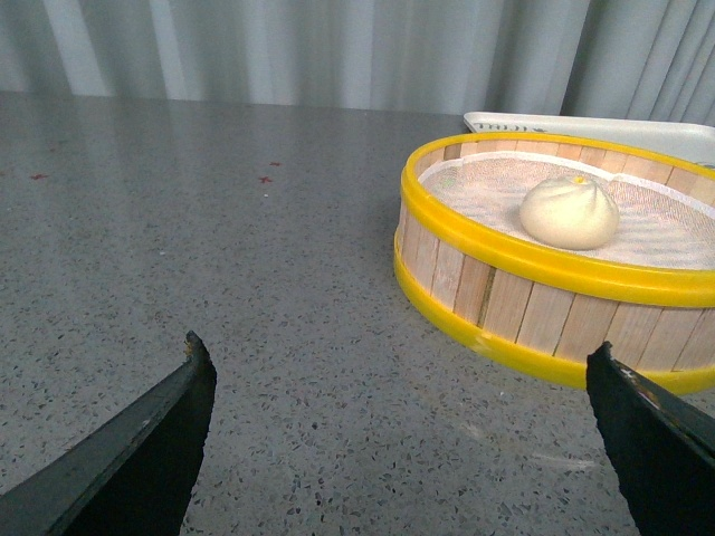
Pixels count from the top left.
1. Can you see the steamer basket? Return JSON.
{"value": true}
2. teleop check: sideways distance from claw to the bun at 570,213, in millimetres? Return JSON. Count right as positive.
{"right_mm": 118}
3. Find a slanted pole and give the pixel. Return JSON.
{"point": null}
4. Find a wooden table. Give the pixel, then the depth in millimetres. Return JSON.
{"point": null, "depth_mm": null}
